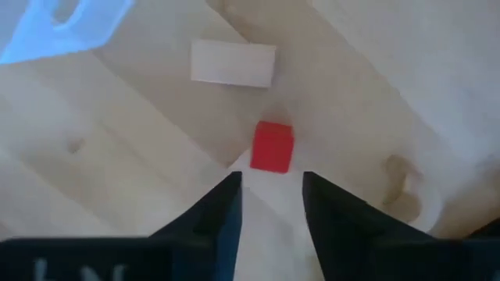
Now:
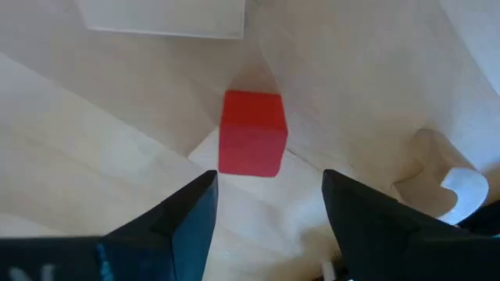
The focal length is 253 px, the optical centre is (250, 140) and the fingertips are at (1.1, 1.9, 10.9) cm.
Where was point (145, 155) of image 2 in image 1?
[199, 165]
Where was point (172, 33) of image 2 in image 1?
[232, 82]
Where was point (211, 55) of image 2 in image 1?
[251, 98]
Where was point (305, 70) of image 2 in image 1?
[309, 111]
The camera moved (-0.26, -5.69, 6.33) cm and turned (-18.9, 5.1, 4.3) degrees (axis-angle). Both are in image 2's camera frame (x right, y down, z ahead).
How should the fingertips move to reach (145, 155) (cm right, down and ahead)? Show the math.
In image 1: (199, 165)
Lens distortion: small
With the camera's turn undone = (199, 165) rotated by (18.9, -5.1, -4.3) degrees = (173, 85)
Shift in y = 85 - 155 = -70 px
Pixels from centre = 85 - 140 = -55 px
Depth = (focal length * move down - pixels from centre * move ahead) / shift = (253 * (-5.69) - (-55) * 6.33) / (-70) = (-1439.57 - (-348.15)) / (-70) = -1091.42 / (-70) = 15.6 cm
Right of the camera = (x - centre x) * depth / focal length = (145 - 250) * 15.6 / 253 = -6.5 cm
Down from the camera = (y - centre y) * depth / focal length = (155 - 140) * 15.6 / 253 = 0.9 cm
From the fingertips = (right, down, depth) - fingertips = (-6.5, 0.9, 15.6) - (1.1, 1.9, 10.9) = (-7.6, -1.0, 4.7) cm
Would closing now pinch that exact spot? no
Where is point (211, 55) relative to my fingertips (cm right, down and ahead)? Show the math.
In image 1: (251, 98)
Lens distortion: small
With the camera's turn undone = (251, 98) rotated by (18.9, -5.1, -4.3) degrees = (220, 4)
Shift in y = 4 - 55 = -51 px
Pixels from centre = 4 - 140 = -136 px
Depth = (focal length * move down - pixels from centre * move ahead) / shift = (253 * (-5.69) - (-136) * 6.33) / (-51) = (-1439.57 - (-860.88)) / (-51) = -578.69 / (-51) = 11.3 cm
Right of the camera = (x - centre x) * depth / focal length = (211 - 250) * 11.3 / 253 = -1.7 cm
Down from the camera = (y - centre y) * depth / focal length = (55 - 140) * 11.3 / 253 = -3.8 cm
From the fingertips = (right, down, depth) - fingertips = (-1.7, -3.8, 11.3) - (1.1, 1.9, 10.9) = (-2.8, -5.7, 0.4) cm
Would closing now pinch that exact spot? no
